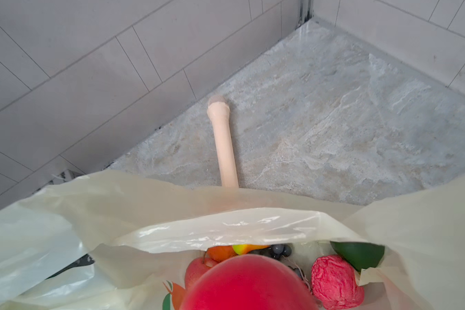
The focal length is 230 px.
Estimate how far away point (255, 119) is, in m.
0.515
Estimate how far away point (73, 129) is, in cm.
50.1
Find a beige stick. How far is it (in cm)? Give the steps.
Pixel: (218, 107)
Opposite edges: (216, 94), (227, 187)
Size in pixels = √((227 − 216)² + (187 − 94)²) = 94 px
Actual size ≈ 19.2 cm
Depth = focal length × actual size / size in pixels = 230 × 19.2 / 94 = 47.0 cm
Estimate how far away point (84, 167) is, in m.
0.574
